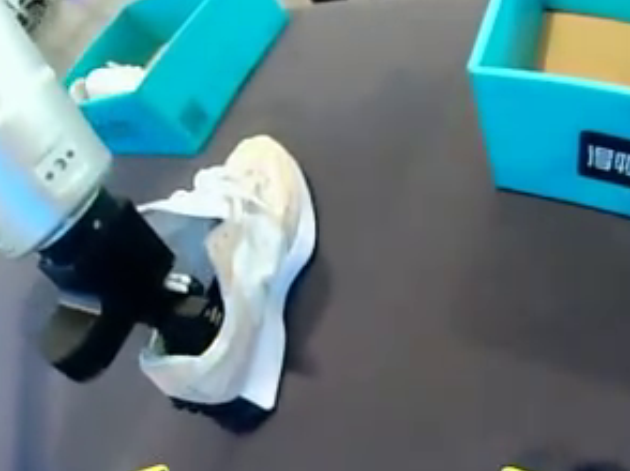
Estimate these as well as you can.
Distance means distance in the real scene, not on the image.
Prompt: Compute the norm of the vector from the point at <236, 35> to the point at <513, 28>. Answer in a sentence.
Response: The vector from the point at <236, 35> to the point at <513, 28> has a length of 41.8 cm.

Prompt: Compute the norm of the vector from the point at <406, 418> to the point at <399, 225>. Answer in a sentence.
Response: The vector from the point at <406, 418> to the point at <399, 225> has a length of 17.7 cm.

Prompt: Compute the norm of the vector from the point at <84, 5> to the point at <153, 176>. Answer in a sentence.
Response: The vector from the point at <84, 5> to the point at <153, 176> has a length of 632.8 cm.

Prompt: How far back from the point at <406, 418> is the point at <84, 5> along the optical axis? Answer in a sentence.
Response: Measured from the camera, the point at <84, 5> sits behind the point at <406, 418> by 485.1 cm.

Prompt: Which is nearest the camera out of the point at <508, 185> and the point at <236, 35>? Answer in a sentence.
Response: Comparing how far the point at <508, 185> and the point at <236, 35> are from the camera, the nearer is the point at <508, 185>.

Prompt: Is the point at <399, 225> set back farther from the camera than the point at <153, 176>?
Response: nope

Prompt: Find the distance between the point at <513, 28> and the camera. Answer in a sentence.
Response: Measured from the camera, the point at <513, 28> is 34.8 cm away.

